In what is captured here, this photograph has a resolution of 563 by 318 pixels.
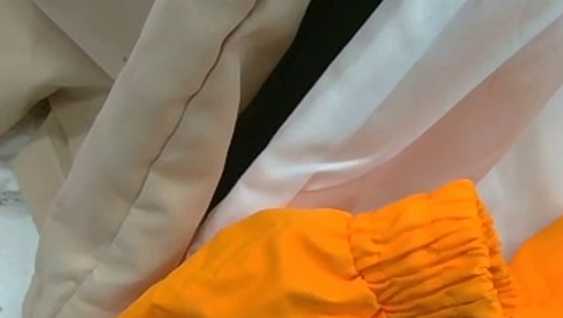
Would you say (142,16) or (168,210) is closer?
(168,210)

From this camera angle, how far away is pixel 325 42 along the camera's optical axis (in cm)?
25.1

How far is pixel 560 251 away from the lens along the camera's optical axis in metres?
0.336

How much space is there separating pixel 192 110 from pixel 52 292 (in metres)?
0.119

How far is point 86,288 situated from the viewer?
0.269m

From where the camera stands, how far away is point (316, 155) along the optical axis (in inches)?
9.13

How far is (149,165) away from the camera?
22.9 cm

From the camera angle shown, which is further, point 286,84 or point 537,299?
point 537,299

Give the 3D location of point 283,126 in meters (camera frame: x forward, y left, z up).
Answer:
(0.238, 0.000, 0.010)

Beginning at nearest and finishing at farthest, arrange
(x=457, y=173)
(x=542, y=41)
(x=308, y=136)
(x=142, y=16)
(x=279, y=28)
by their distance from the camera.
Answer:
(x=279, y=28), (x=308, y=136), (x=542, y=41), (x=142, y=16), (x=457, y=173)

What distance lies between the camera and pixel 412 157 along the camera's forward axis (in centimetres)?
27.2

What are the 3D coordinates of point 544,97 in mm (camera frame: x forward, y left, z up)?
(296, -104, 23)

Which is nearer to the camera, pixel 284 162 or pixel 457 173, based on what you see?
pixel 284 162

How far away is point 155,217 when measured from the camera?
24.3 centimetres

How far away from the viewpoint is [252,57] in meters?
0.213

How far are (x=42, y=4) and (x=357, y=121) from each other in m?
0.159

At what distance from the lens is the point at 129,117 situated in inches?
8.37

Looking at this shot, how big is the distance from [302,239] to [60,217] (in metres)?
0.098

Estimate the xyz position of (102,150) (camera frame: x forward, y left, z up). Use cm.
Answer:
(22.7, 5.9, 0.3)

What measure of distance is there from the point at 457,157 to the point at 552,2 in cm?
8.9

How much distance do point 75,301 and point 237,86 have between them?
11.9cm

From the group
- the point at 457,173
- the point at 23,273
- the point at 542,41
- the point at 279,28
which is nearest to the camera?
the point at 279,28

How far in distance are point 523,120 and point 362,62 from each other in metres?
0.117
